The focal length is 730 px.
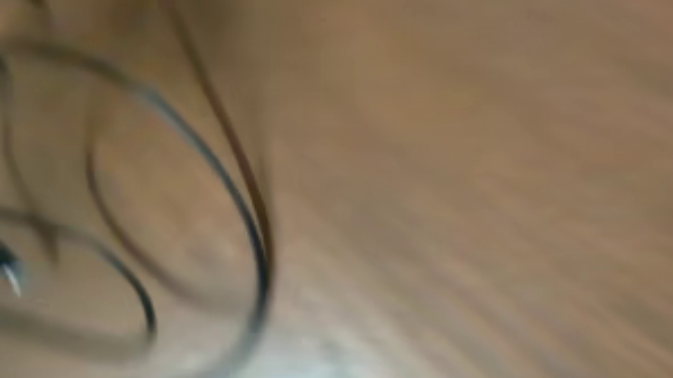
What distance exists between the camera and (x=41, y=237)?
389 millimetres

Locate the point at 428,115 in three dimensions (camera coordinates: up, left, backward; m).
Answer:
(0.031, -0.039, -0.322)

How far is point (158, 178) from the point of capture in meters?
0.367

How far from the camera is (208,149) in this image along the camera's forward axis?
359 millimetres

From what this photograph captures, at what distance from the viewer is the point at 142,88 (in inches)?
14.88

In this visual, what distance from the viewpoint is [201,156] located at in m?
0.359

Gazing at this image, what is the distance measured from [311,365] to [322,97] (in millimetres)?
122

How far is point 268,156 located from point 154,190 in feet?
0.214

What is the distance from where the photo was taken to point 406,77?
32.8cm

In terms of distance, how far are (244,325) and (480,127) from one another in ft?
0.455

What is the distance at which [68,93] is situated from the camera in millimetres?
395

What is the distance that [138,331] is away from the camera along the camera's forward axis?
35.8 cm

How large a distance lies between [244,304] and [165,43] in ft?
0.460

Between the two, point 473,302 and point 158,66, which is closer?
point 473,302

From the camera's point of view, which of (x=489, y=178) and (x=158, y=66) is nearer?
(x=489, y=178)

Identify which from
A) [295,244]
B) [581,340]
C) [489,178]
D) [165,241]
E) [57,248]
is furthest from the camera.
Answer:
[57,248]

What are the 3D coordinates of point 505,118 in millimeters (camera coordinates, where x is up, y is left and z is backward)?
(28, -69, -310)

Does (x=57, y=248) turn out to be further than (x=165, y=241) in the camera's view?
Yes

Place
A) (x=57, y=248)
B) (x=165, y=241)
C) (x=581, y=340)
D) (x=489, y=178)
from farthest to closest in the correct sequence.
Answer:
(x=57, y=248)
(x=165, y=241)
(x=489, y=178)
(x=581, y=340)

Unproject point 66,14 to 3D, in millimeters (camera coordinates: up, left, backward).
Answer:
(95, 148, -403)

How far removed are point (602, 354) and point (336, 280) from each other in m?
0.114

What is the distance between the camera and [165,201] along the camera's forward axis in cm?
36.3

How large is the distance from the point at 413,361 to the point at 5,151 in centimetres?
25.8
